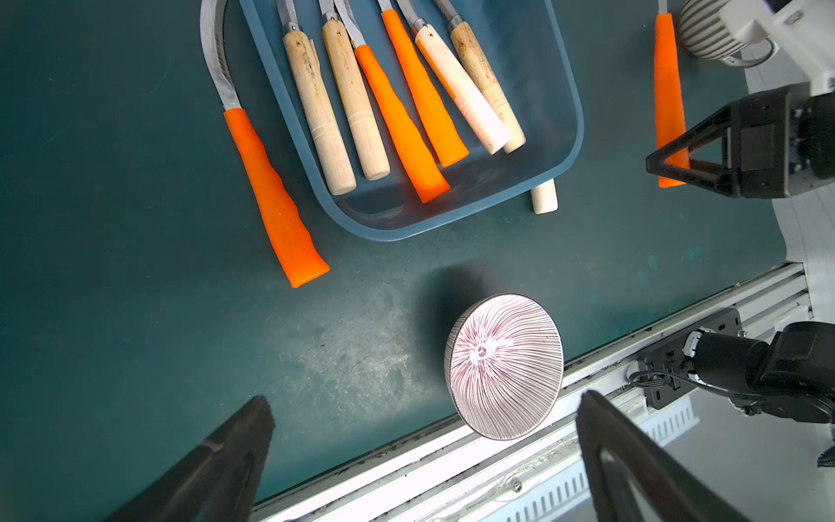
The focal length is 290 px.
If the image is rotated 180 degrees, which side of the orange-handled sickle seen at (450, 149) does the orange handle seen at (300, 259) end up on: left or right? right
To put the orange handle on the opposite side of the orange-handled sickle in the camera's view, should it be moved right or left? right
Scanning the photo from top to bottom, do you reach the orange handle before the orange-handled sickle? no
